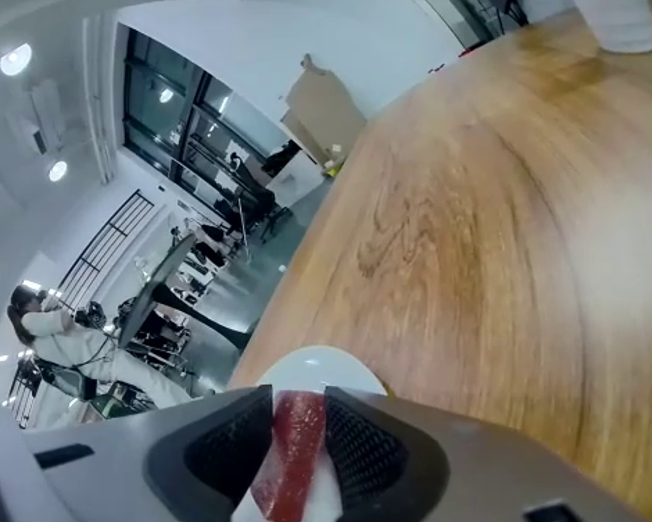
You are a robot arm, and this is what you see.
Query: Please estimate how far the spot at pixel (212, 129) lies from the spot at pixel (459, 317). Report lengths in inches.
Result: approx 187.2 inches
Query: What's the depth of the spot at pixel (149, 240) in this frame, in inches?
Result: 183.8 inches, roughly.
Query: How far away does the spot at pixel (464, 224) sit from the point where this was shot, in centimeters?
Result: It's roughly 14.3 centimeters from the lens.
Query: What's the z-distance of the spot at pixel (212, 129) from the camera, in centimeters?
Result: About 343.3 centimeters.
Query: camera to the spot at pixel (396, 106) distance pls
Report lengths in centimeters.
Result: Close to 55.6 centimeters.
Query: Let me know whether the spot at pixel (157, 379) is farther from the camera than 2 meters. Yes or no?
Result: No.
